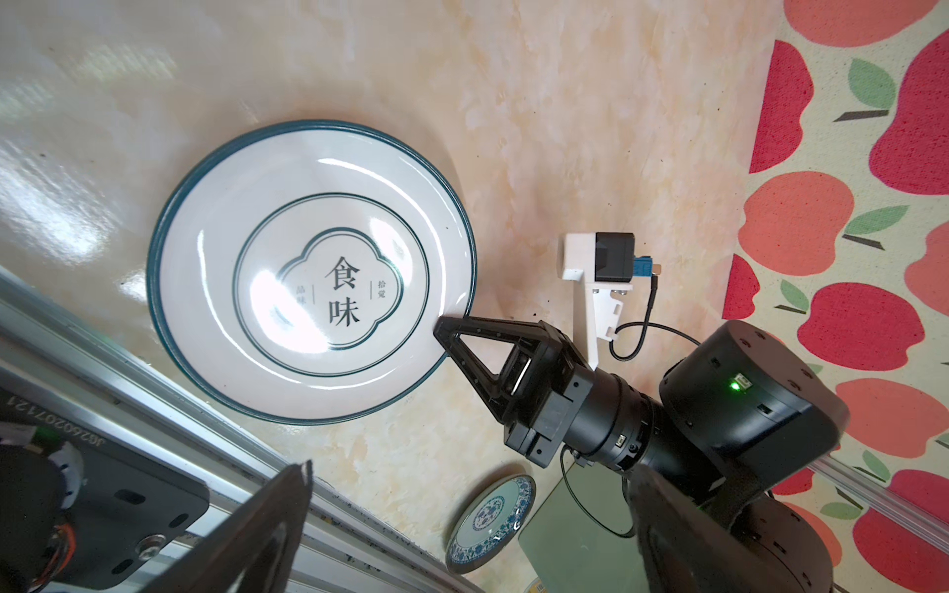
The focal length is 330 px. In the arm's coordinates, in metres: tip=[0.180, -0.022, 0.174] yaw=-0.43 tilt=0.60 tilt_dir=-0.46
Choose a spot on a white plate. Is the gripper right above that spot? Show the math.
White plate: at (311, 256)
Going straight down, the gripper lands at: (328, 276)
Offset right in the image ≈ -0.007 m
Offset up in the image ≈ 0.013 m
Image right, in the arm's axes = (cos(yaw), sin(yaw)) = (cos(-0.43), sin(-0.43)) = (0.909, -0.417)
Image up, in the arm's axes = (-sin(yaw), cos(yaw)) = (0.417, 0.909)
Move = offset right × image right + offset up × image up = -0.007 × (0.909, -0.417) + 0.013 × (0.417, 0.909) = (-0.001, 0.015) m
Goal = tip + move = (0.180, -0.022) + (-0.001, 0.015) = (0.179, -0.007) m
Distance to move = √((-0.001)² + 0.015²) = 0.015 m
Lined up (within 0.02 m)? 0.015 < 0.02, so yes
